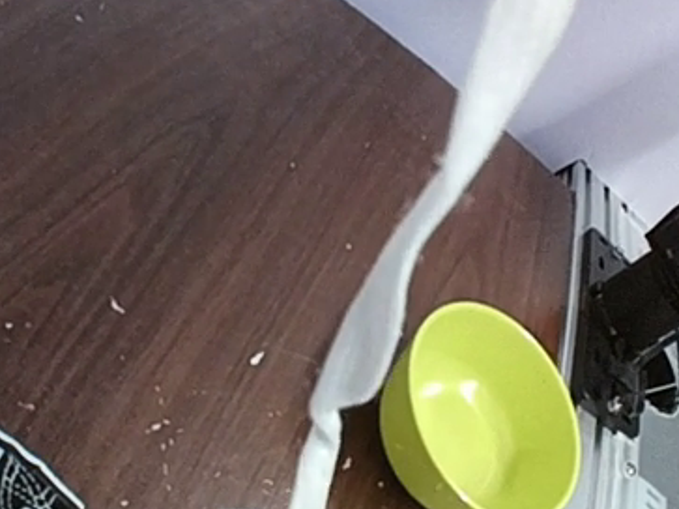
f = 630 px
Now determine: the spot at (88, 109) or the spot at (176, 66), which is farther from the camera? spot at (176, 66)
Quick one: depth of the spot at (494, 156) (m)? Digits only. 0.527
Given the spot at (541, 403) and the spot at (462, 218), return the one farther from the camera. spot at (462, 218)
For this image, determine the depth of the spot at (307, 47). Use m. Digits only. 0.458
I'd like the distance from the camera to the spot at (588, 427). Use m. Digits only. 0.395
